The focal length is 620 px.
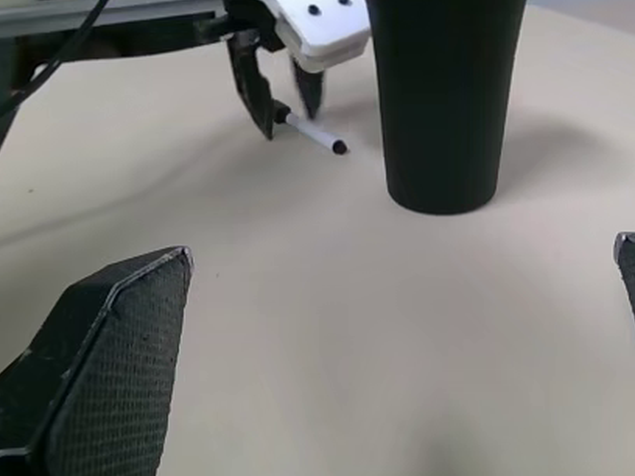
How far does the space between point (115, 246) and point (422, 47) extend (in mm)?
188

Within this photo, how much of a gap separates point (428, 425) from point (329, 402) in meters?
0.036

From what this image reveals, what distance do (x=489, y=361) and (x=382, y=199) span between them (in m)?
0.140

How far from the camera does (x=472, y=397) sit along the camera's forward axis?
21.3cm

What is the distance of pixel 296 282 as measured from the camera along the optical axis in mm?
286

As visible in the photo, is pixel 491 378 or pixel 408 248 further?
pixel 408 248

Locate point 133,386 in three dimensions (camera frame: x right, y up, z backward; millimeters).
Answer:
(-22, -18, -76)

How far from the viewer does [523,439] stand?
0.641ft

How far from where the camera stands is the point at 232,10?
0.371 meters

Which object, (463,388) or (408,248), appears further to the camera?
(408,248)

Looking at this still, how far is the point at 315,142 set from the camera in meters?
0.421

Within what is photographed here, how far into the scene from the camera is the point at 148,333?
81 mm

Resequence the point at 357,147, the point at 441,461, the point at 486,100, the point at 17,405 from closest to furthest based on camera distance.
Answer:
the point at 17,405 < the point at 441,461 < the point at 486,100 < the point at 357,147

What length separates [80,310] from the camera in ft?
0.235

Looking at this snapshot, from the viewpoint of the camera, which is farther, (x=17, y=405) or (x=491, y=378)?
(x=491, y=378)

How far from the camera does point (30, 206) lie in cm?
39.0

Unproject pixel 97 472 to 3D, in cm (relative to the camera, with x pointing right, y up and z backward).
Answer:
(-2.3, -2.5, -6.6)

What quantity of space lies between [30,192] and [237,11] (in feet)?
0.585

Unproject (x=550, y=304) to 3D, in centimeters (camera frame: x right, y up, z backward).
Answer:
(9.7, -2.7, -25.3)

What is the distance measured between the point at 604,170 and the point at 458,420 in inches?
8.42

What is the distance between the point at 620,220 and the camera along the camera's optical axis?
305 mm

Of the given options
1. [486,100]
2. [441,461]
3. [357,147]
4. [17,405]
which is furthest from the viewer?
[357,147]

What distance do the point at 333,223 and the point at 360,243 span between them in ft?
0.084
